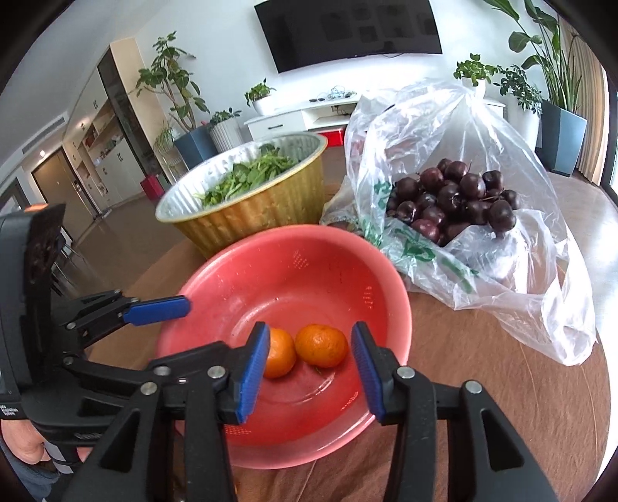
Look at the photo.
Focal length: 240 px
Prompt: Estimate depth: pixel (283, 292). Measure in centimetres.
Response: ~23.3 centimetres

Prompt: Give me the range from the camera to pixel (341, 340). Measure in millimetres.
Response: ~164 millimetres

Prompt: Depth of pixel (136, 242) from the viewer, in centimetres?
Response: ~176.9 centimetres

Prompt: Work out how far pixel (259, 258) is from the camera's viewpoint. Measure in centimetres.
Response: ~22.5 centimetres

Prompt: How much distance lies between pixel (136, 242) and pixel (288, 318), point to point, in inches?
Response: ~88.3 inches

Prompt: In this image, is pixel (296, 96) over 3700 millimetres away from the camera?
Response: no

